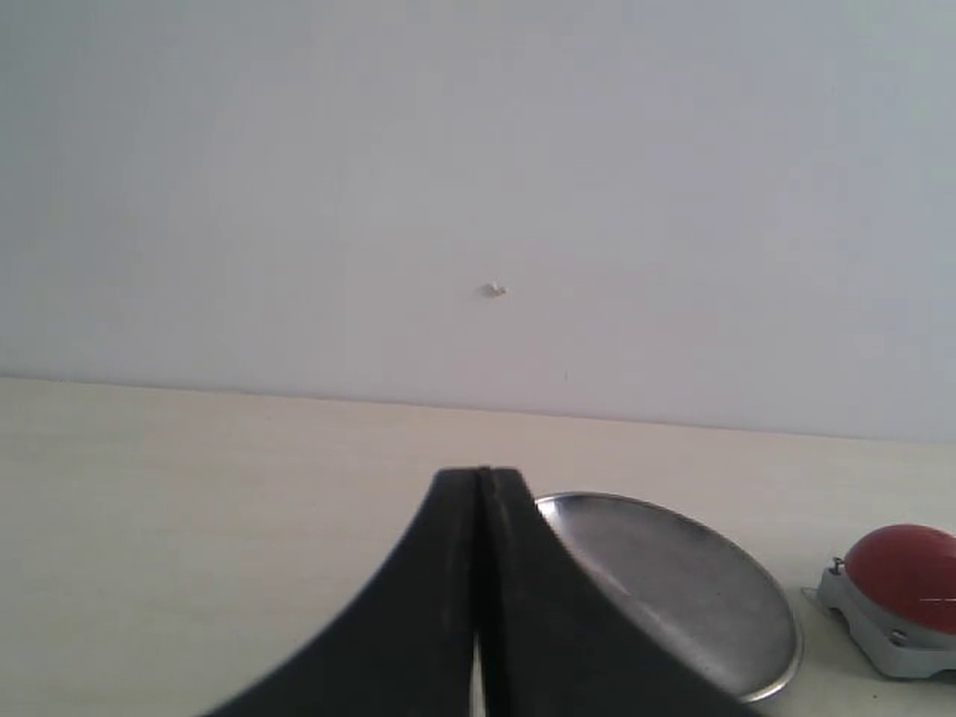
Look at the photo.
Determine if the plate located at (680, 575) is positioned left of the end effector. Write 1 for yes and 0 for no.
0
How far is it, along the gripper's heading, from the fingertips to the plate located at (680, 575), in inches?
Roughly 12.7in.
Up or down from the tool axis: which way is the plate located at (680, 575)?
Down.
